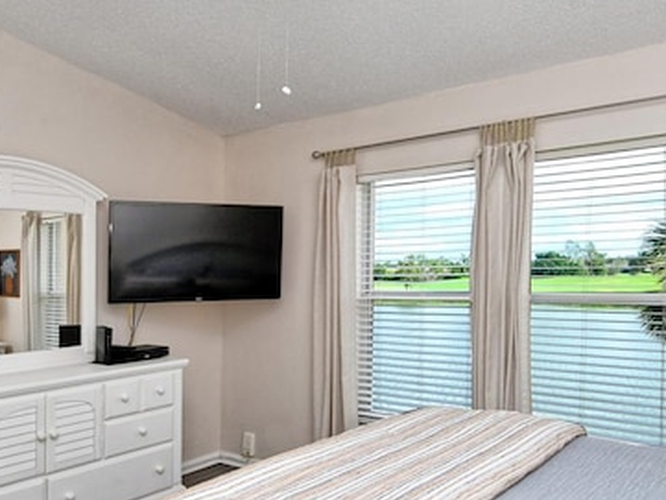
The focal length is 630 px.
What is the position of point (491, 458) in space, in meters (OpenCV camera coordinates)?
(0.48, 0.64, 1.88)

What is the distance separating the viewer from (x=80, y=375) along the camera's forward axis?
10.0 feet

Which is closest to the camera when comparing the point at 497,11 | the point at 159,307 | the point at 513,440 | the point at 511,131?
the point at 513,440

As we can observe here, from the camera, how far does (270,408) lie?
4219 mm

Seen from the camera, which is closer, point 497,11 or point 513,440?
point 513,440

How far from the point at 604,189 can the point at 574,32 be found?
74 centimetres

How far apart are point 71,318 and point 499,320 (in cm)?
234

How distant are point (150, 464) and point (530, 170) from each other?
2.55 metres

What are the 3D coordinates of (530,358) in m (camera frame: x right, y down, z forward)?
(1.00, 0.56, 3.19)

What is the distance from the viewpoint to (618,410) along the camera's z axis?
117 inches

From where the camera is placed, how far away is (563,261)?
3.16 metres

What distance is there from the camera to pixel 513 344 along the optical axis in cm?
318

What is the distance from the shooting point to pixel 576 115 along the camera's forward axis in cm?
314

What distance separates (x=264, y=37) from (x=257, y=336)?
2.03 metres

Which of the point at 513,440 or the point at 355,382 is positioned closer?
the point at 513,440

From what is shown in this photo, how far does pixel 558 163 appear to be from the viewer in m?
3.22

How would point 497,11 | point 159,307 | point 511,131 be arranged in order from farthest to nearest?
point 159,307 > point 511,131 > point 497,11

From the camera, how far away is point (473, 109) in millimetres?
3471

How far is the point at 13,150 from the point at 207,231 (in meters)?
1.12

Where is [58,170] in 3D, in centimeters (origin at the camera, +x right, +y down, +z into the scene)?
(-148, -42, 335)

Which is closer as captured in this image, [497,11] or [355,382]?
[497,11]

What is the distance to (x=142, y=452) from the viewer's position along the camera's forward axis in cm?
331

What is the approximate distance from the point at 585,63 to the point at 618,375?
1508 mm
